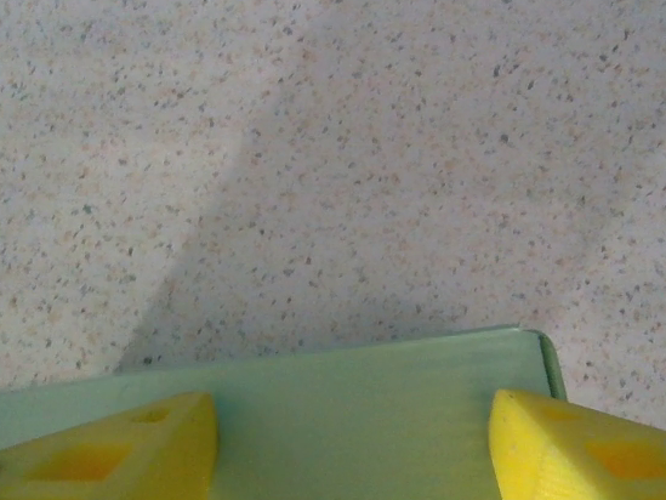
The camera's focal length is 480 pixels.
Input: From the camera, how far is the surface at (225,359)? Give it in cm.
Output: 20.3 cm
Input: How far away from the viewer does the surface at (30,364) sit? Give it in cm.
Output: 21.0 cm
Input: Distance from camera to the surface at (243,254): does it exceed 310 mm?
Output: no
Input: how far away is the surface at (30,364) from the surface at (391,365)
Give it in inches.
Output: 7.2 in
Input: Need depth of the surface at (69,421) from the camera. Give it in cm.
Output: 10.4 cm
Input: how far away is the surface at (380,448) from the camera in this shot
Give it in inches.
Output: 3.8 in
